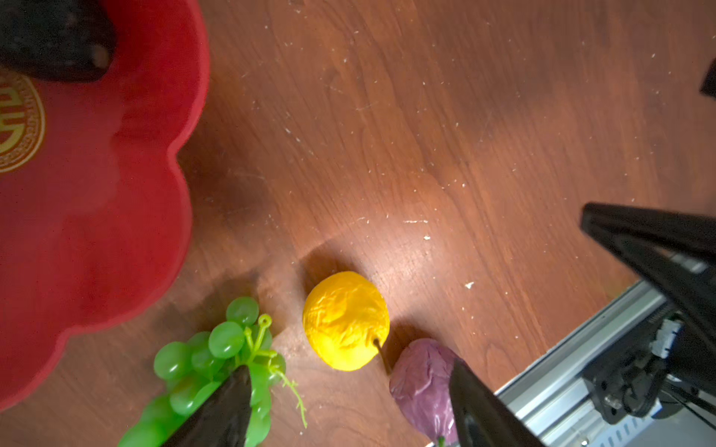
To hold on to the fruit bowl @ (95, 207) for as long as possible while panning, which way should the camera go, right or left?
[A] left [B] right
A
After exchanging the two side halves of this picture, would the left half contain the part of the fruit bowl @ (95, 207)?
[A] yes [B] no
B
